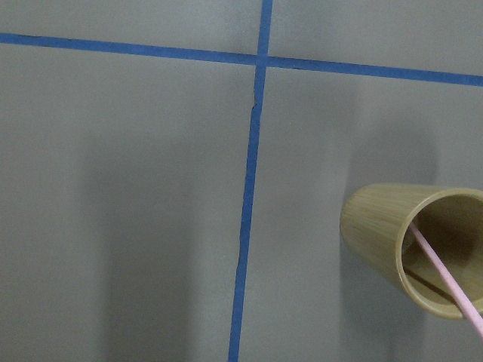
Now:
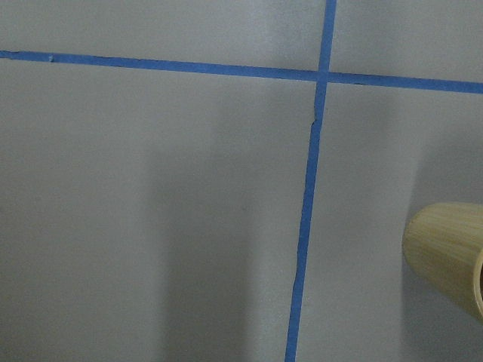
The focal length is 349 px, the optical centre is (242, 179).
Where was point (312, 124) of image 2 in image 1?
[252, 108]
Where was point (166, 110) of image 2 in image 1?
[100, 93]
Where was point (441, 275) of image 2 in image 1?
[370, 251]
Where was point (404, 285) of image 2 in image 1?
[342, 264]
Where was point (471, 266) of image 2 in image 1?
[394, 240]
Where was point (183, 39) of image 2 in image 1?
[117, 19]
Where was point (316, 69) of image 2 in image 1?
[255, 52]
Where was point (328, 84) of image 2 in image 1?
[267, 68]
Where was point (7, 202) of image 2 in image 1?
out of view
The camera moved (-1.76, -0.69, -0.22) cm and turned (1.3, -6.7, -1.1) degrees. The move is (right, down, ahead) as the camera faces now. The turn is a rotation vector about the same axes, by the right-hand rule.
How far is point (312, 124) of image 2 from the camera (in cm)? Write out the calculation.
Match in image 1: (252, 108)
Lens distortion: small
With the camera's turn undone = (252, 108) rotated by (-1.3, 6.7, 1.1) degrees = (294, 116)
Disparity in x = 294 - 312 = -18 px
Pixels from centre = 294 - 242 = 52 px
Depth = (focal length · move right - pixels from centre · move ahead) / disparity = (349 · (-1.76) - 52 · (-0.22)) / (-18) = (-614.24 - (-11.44)) / (-18) = -602.8 / (-18) = 33.5 cm
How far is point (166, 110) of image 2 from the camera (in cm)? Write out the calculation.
Match in image 1: (100, 93)
Lens distortion: small
With the camera's turn undone = (100, 93) rotated by (-1.3, 6.7, 1.1) degrees = (148, 102)
Disparity in x = 148 - 166 = -18 px
Pixels from centre = 148 - 242 = -94 px
Depth = (focal length · move right - pixels from centre · move ahead) / disparity = (349 · (-1.76) - (-94) · (-0.22)) / (-18) = (-614.24 - 20.68) / (-18) = -634.92 / (-18) = 35.3 cm
